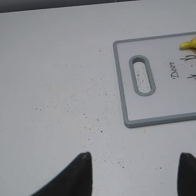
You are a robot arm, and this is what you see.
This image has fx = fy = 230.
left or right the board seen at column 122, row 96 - Left.
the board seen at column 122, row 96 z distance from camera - 43 centimeters.
